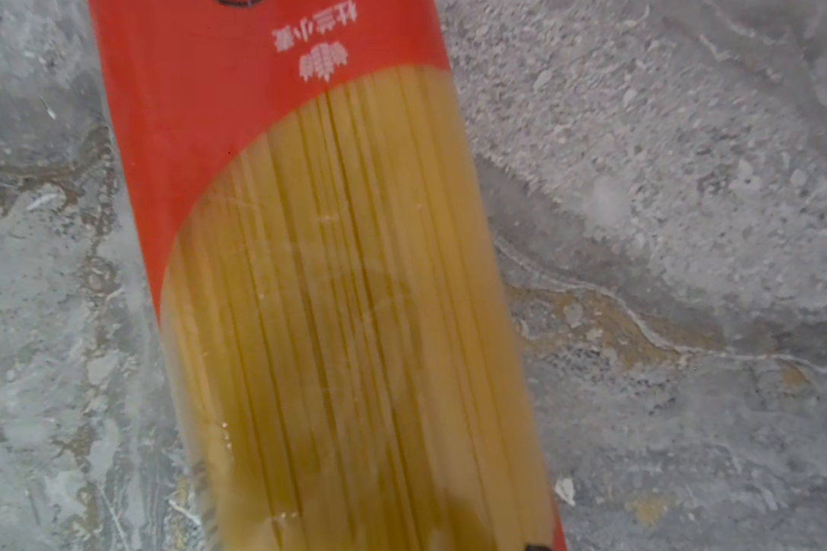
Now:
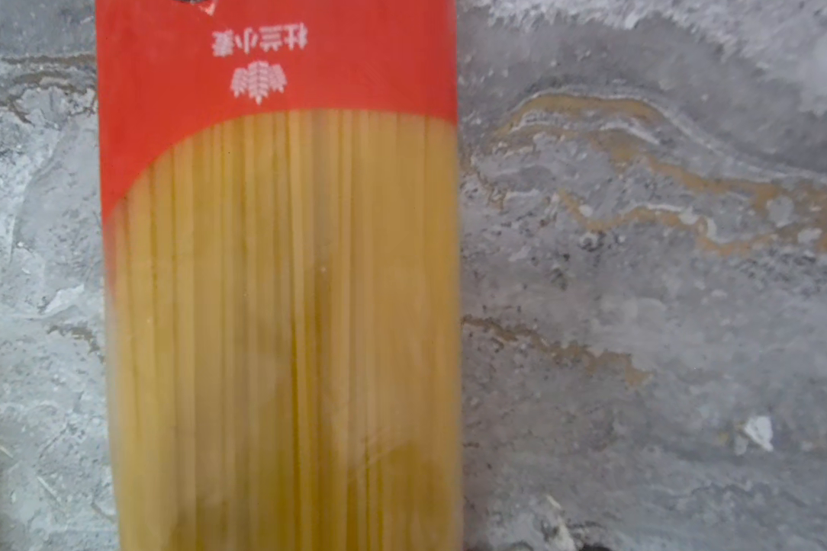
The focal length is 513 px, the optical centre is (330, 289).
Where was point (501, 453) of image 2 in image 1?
hidden
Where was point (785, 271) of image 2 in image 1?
[578, 362]
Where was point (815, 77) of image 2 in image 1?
[594, 211]
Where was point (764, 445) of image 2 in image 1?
[569, 501]
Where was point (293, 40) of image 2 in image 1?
moved
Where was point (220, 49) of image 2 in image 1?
moved
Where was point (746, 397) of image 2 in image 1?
[554, 463]
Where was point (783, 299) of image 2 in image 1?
[579, 384]
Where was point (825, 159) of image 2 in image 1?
[604, 275]
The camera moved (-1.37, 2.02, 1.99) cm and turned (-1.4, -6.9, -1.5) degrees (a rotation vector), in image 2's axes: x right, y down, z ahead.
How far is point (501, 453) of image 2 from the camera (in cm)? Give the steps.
Match in image 1: hidden, so can't triangulate
Depth by eye ≈ 11.8 cm
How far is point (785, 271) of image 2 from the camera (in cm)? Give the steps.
Match in image 1: (578, 362)
Lens distortion: small
With the camera's turn undone = (578, 362) rotated by (1.4, 6.9, 1.5) degrees = (656, 362)
Shift in x = 656 - 785 = -129 px
Pixels from centre = 656 - 330 = 326 px
Depth = (focal length × move right - pixels from centre × move ahead) / shift = (513 × (-1.37) - 326 × 1.99) / (-129) = (-702.81 - 648.74) / (-129) = -1351.55 / (-129) = 10.5 cm
